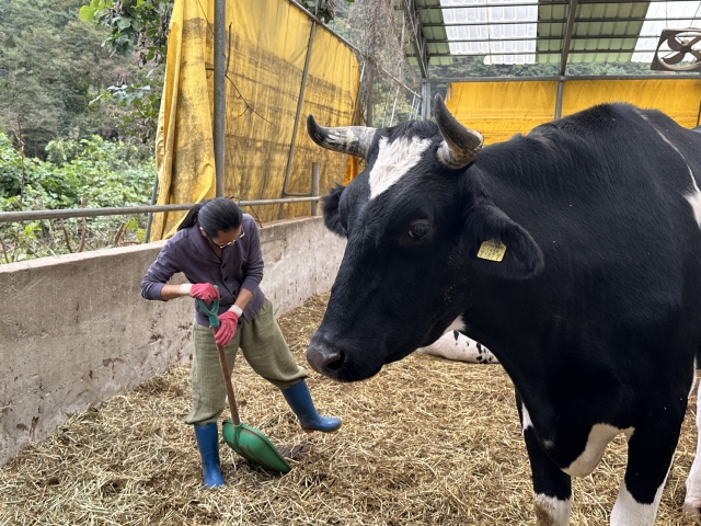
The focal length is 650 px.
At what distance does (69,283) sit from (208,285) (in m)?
1.15

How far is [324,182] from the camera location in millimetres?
8852

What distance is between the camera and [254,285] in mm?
3330

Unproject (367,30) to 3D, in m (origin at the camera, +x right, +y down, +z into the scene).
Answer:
(0.24, -3.34, 9.37)

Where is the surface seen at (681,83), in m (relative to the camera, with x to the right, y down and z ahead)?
(7.14, -3.86, 14.07)

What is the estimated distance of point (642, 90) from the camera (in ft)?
46.9

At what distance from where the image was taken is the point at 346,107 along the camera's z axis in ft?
29.7

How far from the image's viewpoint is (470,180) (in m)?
2.16

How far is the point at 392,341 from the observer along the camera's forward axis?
7.04ft

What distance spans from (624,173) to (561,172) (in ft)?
0.81

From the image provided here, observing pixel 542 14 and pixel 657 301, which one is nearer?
pixel 657 301

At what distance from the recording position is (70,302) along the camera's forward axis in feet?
12.1

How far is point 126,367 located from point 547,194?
304cm

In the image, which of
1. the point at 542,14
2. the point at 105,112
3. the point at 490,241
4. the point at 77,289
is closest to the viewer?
the point at 490,241

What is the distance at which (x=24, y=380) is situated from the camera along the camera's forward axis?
3.39 m

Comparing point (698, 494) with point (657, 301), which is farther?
point (698, 494)

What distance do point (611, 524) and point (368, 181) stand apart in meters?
1.66

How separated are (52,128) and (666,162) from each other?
78.3 ft

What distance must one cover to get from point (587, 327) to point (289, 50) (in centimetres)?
538

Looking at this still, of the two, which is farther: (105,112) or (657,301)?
(105,112)

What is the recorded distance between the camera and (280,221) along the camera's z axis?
6898 mm

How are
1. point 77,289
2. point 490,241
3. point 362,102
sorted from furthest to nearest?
point 362,102, point 77,289, point 490,241

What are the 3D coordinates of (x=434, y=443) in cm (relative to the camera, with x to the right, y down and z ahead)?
(50, 108, 390)
